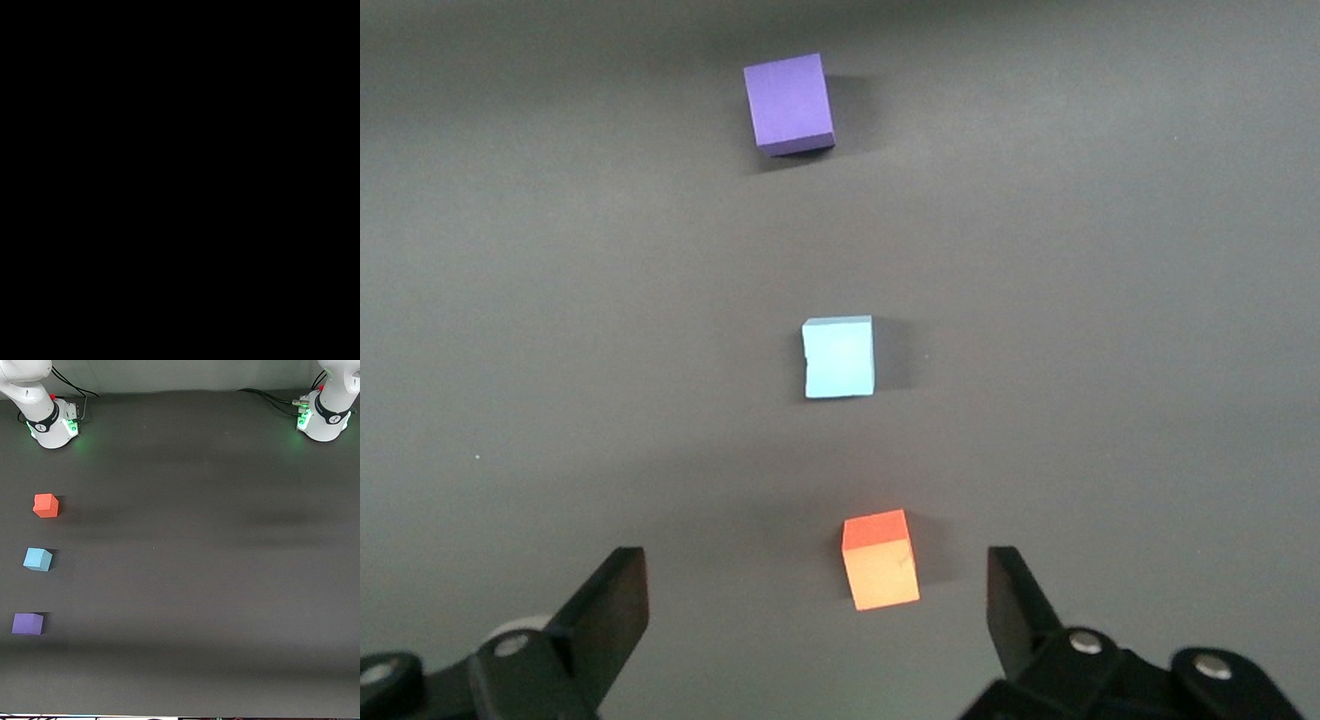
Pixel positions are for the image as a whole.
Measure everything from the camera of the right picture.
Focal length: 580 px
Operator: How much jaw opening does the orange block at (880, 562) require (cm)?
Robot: Best guess: 6.5 centimetres.
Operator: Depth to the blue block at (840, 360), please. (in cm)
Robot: I'd say 50.1 centimetres.
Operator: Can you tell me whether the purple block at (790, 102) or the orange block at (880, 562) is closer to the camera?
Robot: Closer: the purple block
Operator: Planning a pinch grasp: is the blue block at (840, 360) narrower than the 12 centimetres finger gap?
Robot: Yes.
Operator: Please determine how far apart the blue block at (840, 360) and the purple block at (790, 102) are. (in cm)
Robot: Somewhere around 21.2 centimetres.
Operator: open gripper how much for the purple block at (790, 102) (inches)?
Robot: Probably around 2.5 inches.
